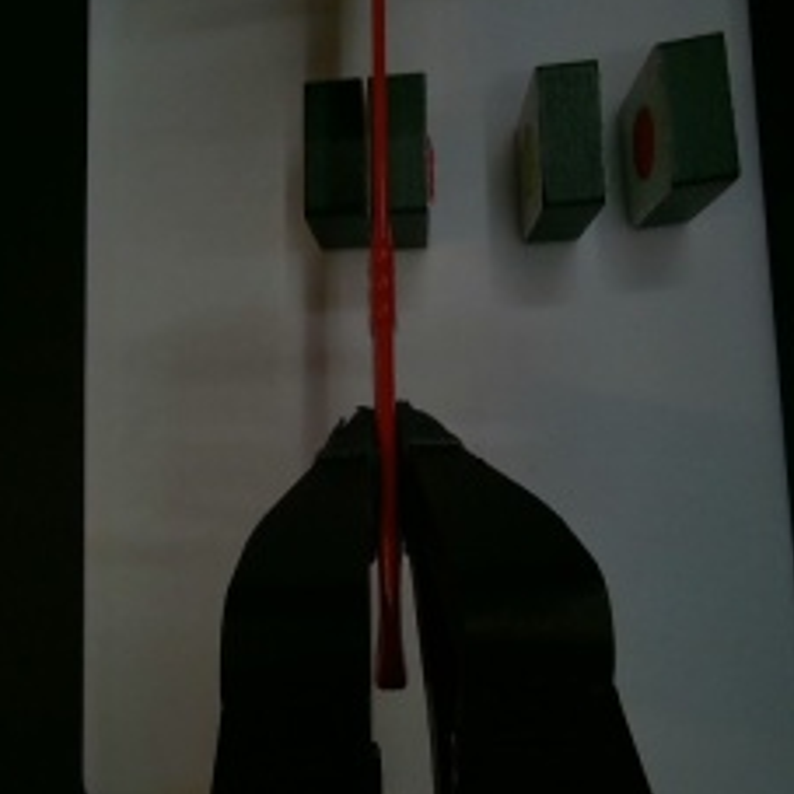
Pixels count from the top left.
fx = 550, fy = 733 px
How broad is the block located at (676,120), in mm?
38

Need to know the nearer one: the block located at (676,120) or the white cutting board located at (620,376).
block

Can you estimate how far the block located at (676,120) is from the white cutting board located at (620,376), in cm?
6.9

